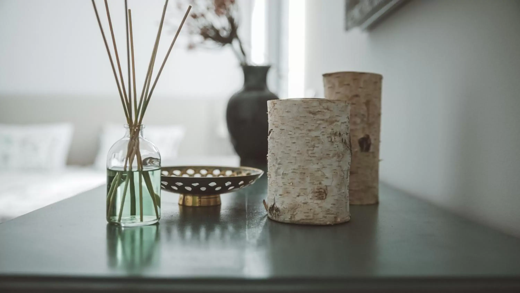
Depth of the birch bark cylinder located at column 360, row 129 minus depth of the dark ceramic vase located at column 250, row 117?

Something like -18.6 inches.

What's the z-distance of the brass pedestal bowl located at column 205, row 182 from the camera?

About 33.8 inches.

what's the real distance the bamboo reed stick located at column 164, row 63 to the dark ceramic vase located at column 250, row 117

24.4 inches or so.

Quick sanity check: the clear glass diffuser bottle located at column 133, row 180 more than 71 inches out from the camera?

No

